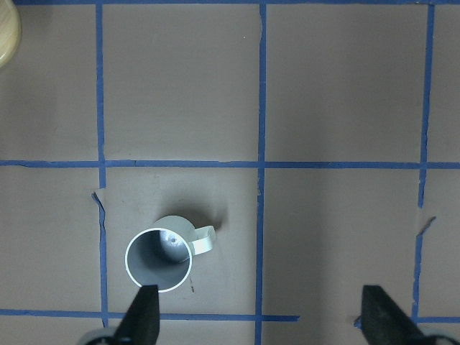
- would 100 millimetres of forward travel leave the gripper short of the cup near (x=159, y=254)
(Y/N)
- Y.
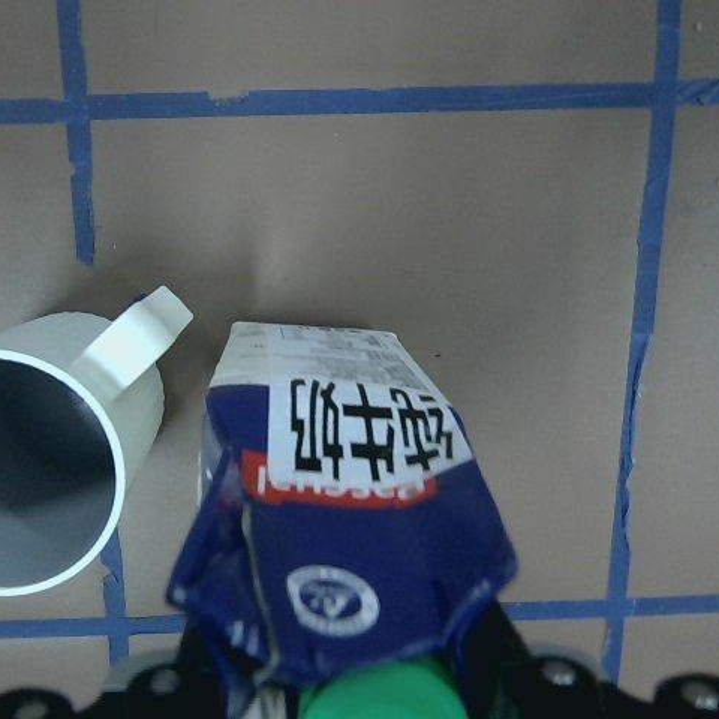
- would 250 millimetres of forward travel leave the gripper short of the cup
(Y/N)
- N.
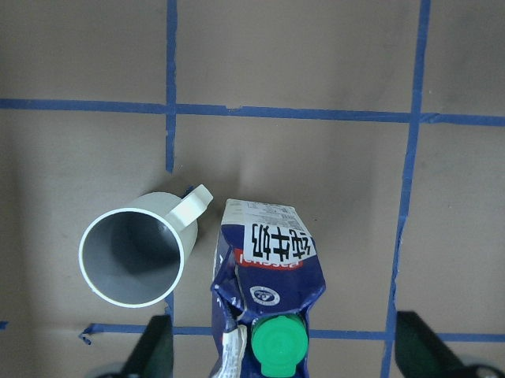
- would 100 millimetres of forward travel leave the gripper short of the cup
(Y/N)
- Y.
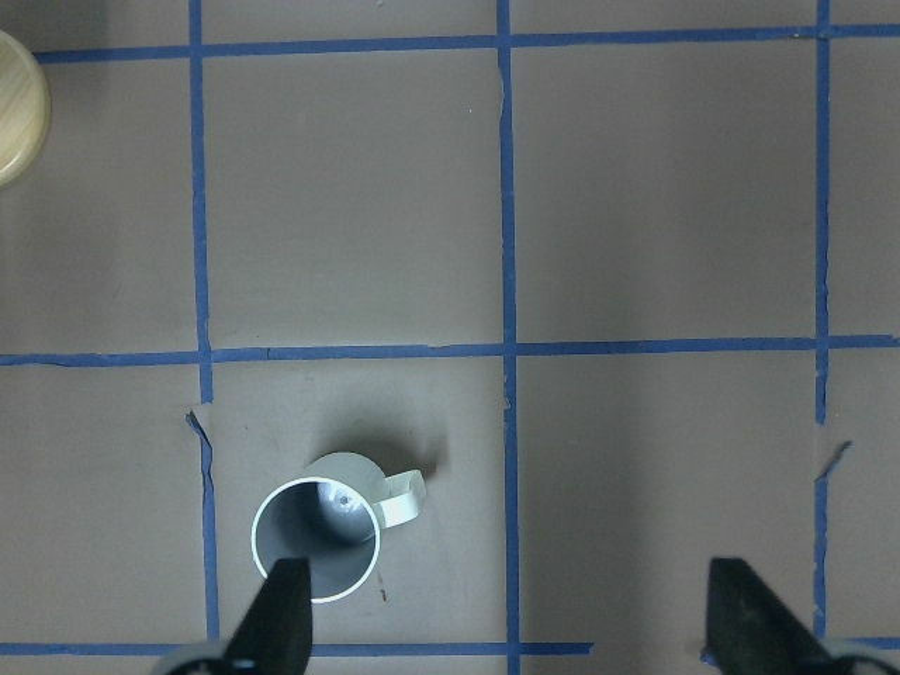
- would 200 millimetres of forward travel leave the gripper short of the cup near (x=326, y=516)
(Y/N)
- Y.
